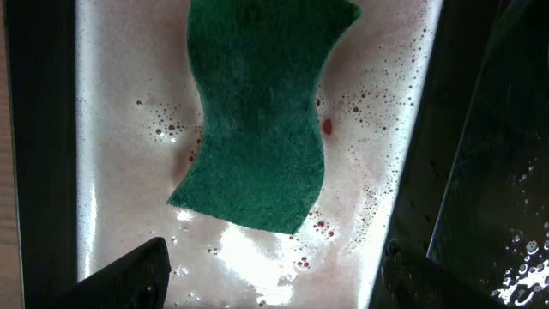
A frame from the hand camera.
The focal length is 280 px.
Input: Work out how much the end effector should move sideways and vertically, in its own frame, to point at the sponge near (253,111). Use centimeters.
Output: 1 to the left, 4 up
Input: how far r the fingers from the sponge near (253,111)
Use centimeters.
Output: 6
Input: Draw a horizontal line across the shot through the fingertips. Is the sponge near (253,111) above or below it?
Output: above
